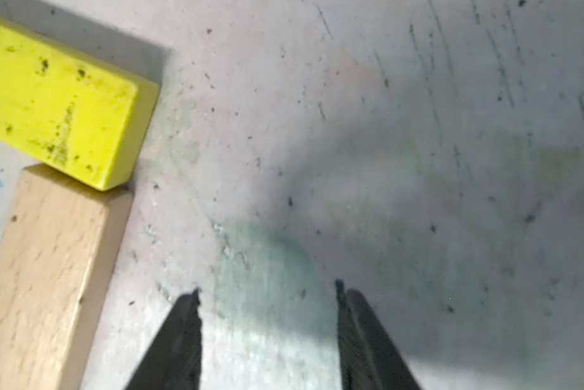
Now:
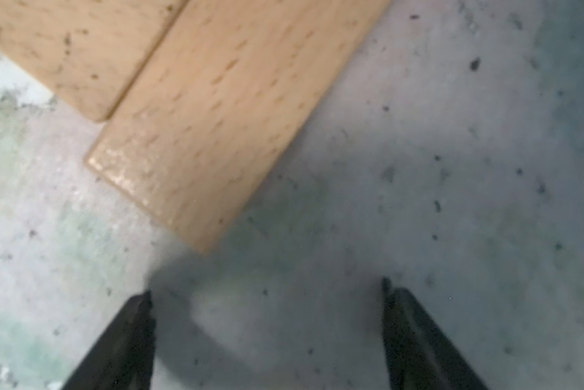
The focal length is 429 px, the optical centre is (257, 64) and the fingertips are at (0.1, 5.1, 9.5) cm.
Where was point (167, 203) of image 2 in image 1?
out of view
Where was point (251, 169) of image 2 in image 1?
out of view
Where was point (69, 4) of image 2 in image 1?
out of view
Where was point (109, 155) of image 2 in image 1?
out of view
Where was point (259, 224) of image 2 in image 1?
out of view
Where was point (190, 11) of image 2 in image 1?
out of view
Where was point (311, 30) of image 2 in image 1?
[33, 361]
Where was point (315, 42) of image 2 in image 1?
[38, 367]
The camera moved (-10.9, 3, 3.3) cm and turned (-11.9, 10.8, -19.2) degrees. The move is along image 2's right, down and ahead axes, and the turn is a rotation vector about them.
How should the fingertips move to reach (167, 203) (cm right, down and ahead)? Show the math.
Match in image 1: out of view, so can't triangulate
Estimated depth ≈ 8.3 cm
Right of the camera ≈ -1.7 cm
Down from the camera ≈ 2.5 cm
From the fingertips = (right, down, depth) - fingertips = (-1.7, 2.5, 8.3) - (0.1, 5.1, 9.5) = (-1.8, -2.6, -1.2) cm
If I closed now, would that point be between the fingertips? no
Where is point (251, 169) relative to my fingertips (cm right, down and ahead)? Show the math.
Match in image 1: out of view, so can't triangulate
Estimated depth ≈ 8.2 cm
Right of the camera = (x - centre x) * depth / focal length = (251 - 257) * 8.2 / 429 = -0.1 cm
Down from the camera = (y - centre y) * depth / focal length = (169 - 64) * 8.2 / 429 = 2.0 cm
From the fingertips = (right, down, depth) - fingertips = (-0.1, 2.0, 8.2) - (0.1, 5.1, 9.5) = (-0.2, -3.1, -1.3) cm
If I closed now, would that point be between the fingertips? no
